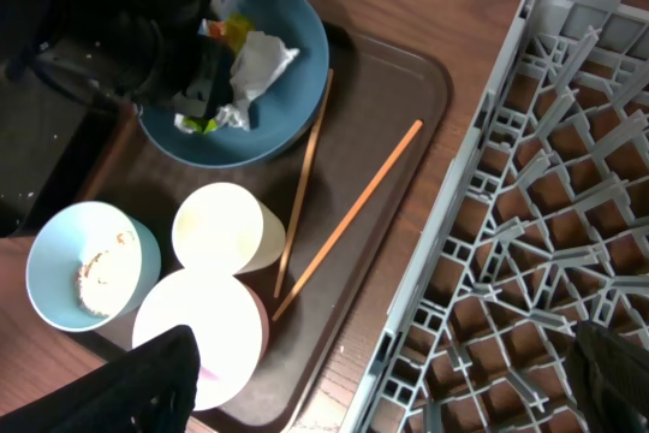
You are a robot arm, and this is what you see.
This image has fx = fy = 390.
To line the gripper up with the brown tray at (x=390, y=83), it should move 1cm right and 3cm up.
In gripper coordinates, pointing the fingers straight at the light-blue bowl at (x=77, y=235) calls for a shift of 30cm left and 11cm down.
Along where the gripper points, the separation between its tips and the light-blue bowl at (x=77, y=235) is 27cm.
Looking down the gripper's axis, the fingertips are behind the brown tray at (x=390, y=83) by 35cm.
